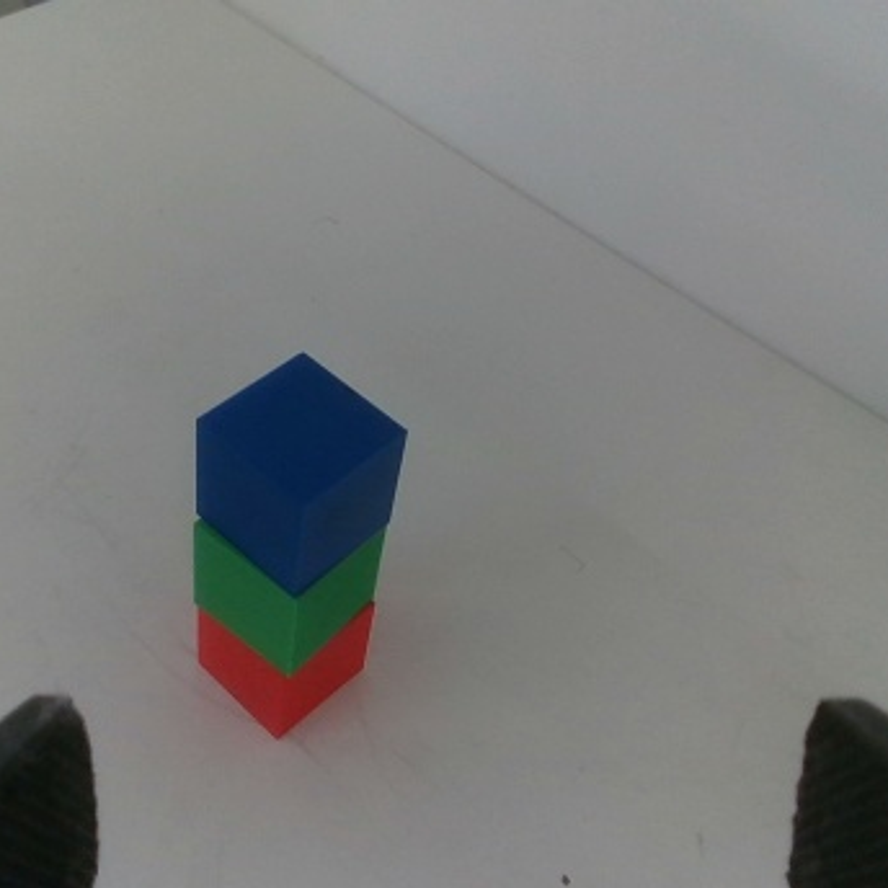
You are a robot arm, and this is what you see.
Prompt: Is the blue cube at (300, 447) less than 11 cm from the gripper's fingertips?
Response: No.

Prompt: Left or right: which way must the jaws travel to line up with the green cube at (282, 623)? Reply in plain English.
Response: In the photo, the green cube at (282, 623) is found to the left of the gripper.

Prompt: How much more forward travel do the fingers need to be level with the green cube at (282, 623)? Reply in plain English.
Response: The green cube at (282, 623) lies ahead of the gripper tips, along the gripper axis, by 27 cm.

